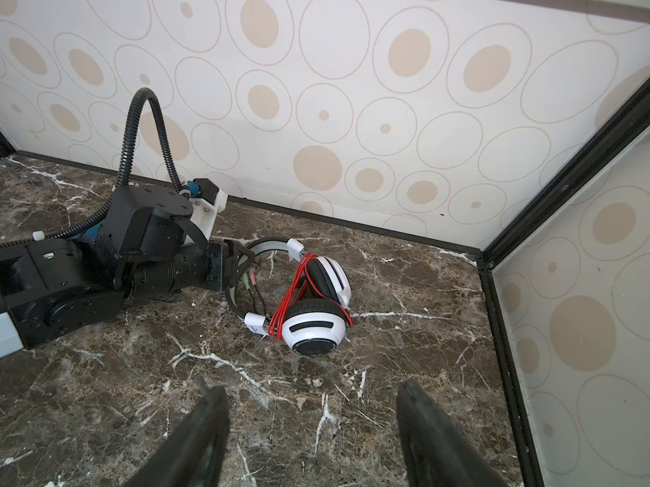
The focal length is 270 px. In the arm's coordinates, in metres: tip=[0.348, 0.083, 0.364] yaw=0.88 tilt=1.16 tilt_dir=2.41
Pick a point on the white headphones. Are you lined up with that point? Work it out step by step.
White headphones: at (316, 318)
Where the gripper would land if lowered straight down: (288, 459)
Gap right in the picture ≈ 0.029 m
Gap up in the picture ≈ 0.139 m
Picture right, in the arm's axes = (cos(yaw), sin(yaw)) = (cos(0.88), sin(0.88)) = (0.637, 0.771)
Picture up, in the arm's axes = (-sin(yaw), cos(yaw)) = (-0.771, 0.637)
Move = gap right · picture right + gap up · picture up = 0.029 · (0.637, 0.771) + 0.139 · (-0.771, 0.637) = (-0.089, 0.111) m
New position = tip + move = (0.348, 0.083) + (-0.089, 0.111) = (0.259, 0.194) m
Length of the move = √((-0.089)² + 0.111²) = 0.142 m
Lined up (within 0.02 m)? 0.142 ≥ 0.02, so no
